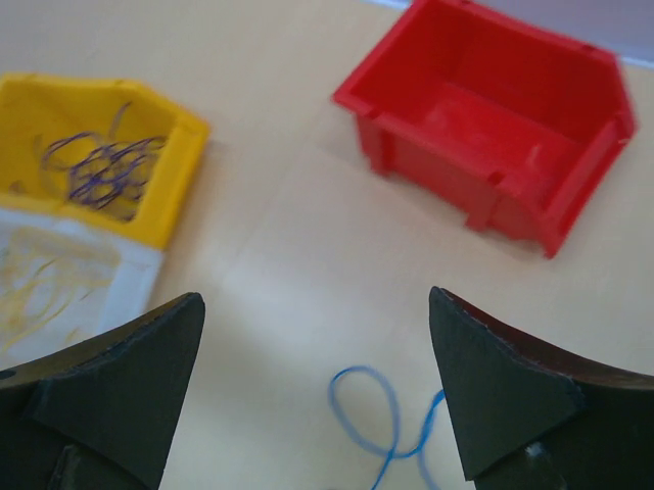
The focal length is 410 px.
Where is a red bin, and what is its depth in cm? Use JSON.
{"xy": [501, 112], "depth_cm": 33.8}
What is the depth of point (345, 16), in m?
0.405
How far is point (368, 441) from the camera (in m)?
0.273
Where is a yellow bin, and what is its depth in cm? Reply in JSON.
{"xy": [44, 109], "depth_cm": 36.9}
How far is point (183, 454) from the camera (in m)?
0.289
